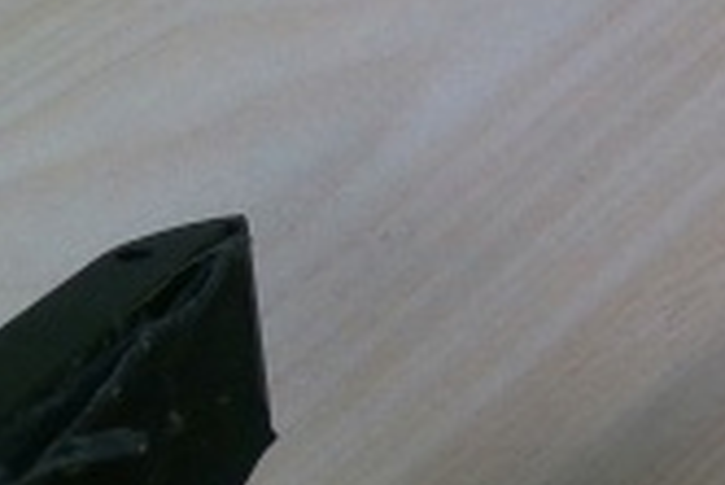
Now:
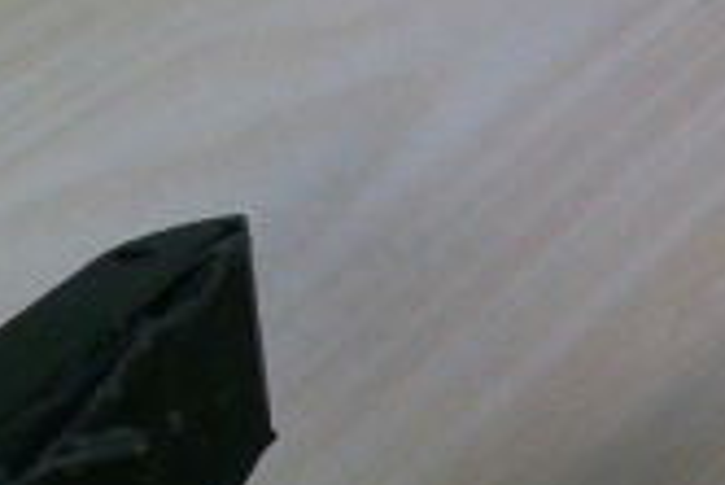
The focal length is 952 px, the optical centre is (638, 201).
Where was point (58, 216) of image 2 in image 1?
[40, 195]
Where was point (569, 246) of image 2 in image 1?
[565, 232]
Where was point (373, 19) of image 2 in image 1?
out of view
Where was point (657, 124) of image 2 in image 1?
[655, 109]
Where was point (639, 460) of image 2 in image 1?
[635, 451]
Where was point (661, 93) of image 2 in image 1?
[660, 77]
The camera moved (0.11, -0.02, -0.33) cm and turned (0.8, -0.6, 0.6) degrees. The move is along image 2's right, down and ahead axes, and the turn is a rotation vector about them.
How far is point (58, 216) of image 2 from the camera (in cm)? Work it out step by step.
Match in image 1: (40, 195)
Lens distortion: small
Without the rotation = (40, 195) rotated by (-0.8, 0.6, -0.6) degrees = (54, 214)
Shift in x = 54 - 58 = -4 px, too small to triangulate
Estimated depth ≈ 14.9 cm
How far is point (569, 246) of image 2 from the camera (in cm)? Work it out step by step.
Match in image 1: (565, 232)
Lens distortion: small
Without the rotation = (565, 232) rotated by (-0.8, 0.6, -0.6) degrees = (575, 246)
Shift in x = 575 - 569 = 6 px, too small to triangulate
Estimated depth ≈ 15.8 cm
